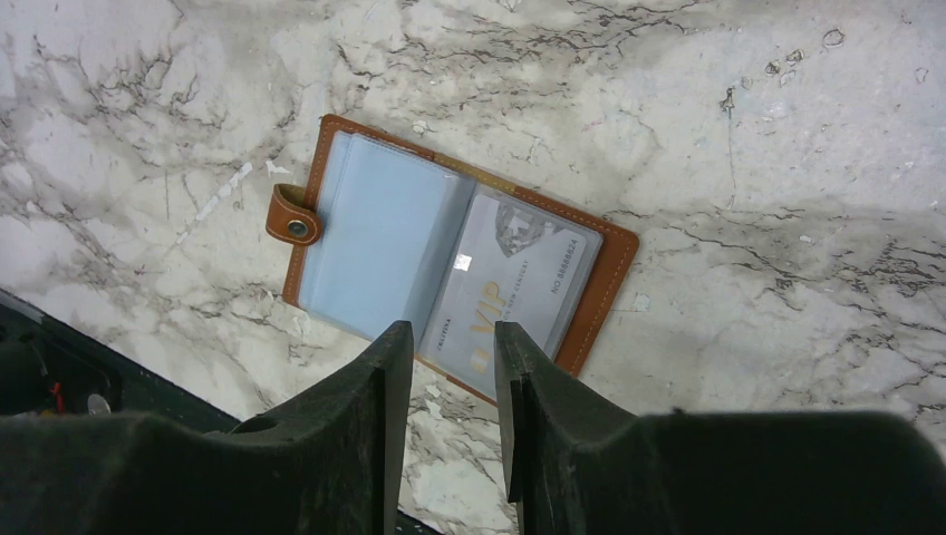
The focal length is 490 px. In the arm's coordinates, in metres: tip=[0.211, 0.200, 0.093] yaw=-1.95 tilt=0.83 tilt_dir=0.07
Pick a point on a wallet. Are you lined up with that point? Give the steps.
Wallet: at (435, 245)
Where the gripper would land if lowered vertically: (529, 290)
Offset right in the image ≈ -0.045 m
Offset up in the image ≈ 0.019 m
Image right, in the arm's axes = (cos(yaw), sin(yaw)) = (cos(-1.95), sin(-1.95)) = (-0.370, -0.929)
Image up, in the arm's axes = (-sin(yaw), cos(yaw)) = (0.929, -0.370)
Move = offset right × image right + offset up × image up = -0.045 × (-0.370, -0.929) + 0.019 × (0.929, -0.370) = (0.034, 0.035) m
Target = tip + move = (0.211, 0.200) + (0.034, 0.035) = (0.245, 0.235) m
Distance to move = √(0.034² + 0.035²) = 0.049 m
Lined up (within 0.02 m)? 0.049 ≥ 0.02, so no
